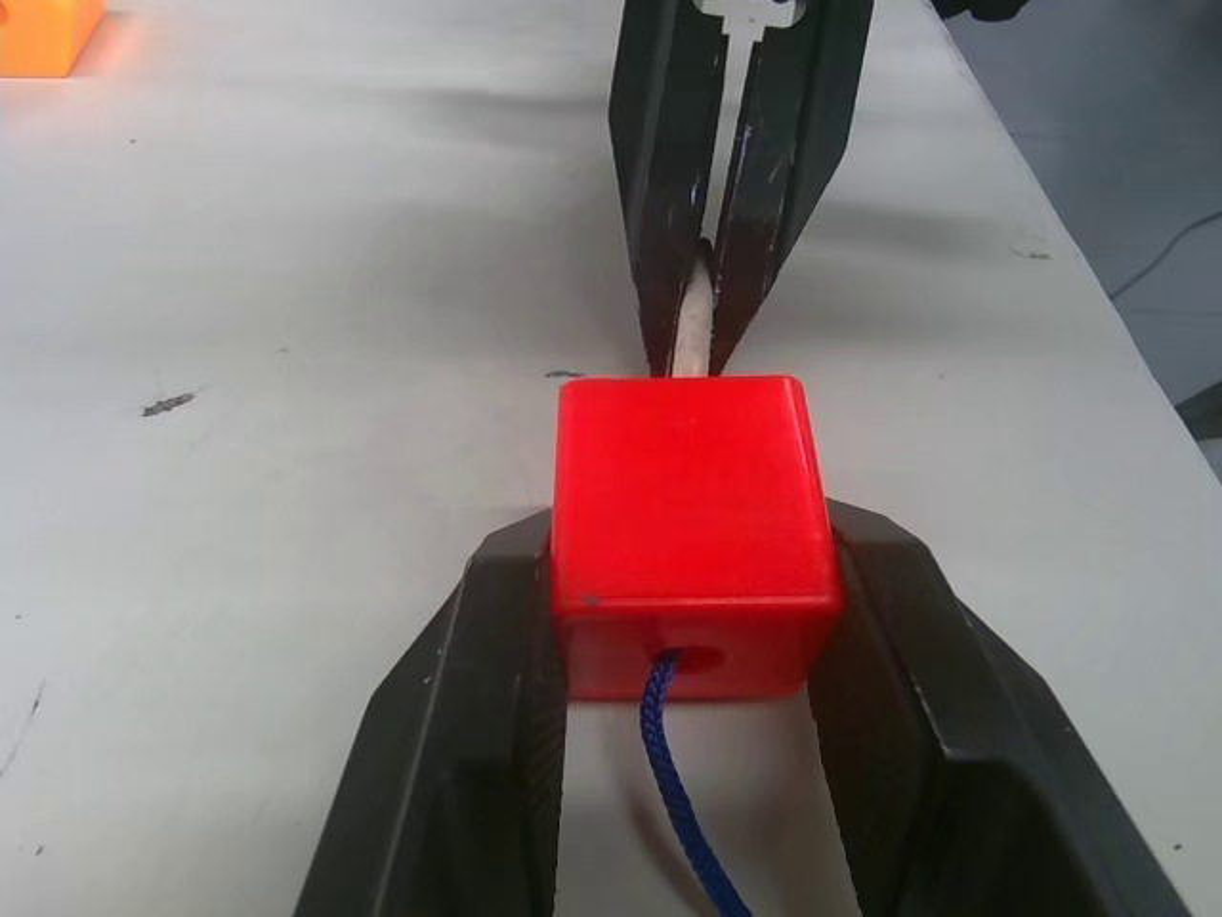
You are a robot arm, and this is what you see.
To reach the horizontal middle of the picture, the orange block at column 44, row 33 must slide right.
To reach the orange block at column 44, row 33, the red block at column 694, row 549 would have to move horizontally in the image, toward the left.
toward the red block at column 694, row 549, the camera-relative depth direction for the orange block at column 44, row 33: closer
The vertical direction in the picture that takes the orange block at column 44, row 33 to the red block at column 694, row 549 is down.
